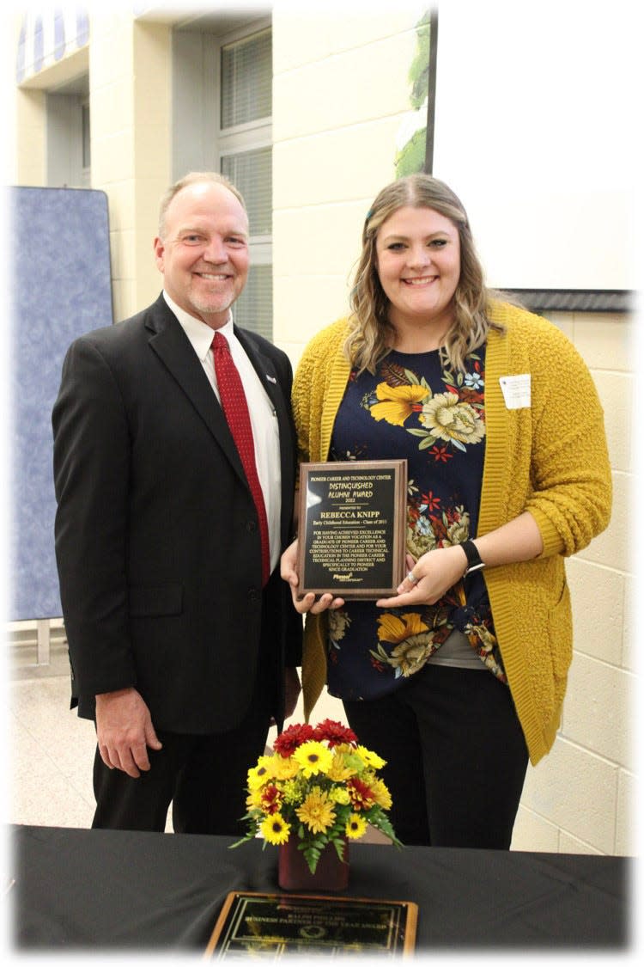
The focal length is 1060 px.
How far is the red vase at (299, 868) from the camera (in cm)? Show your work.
Edges: (277, 865), (348, 865)
Real span ≈ 9.1 cm
Span in pixels = 348 − 277 = 71 px
Distance from the camera = focal length × real span / span in pixels = 1060 × 9.1 / 71 = 135.9 cm
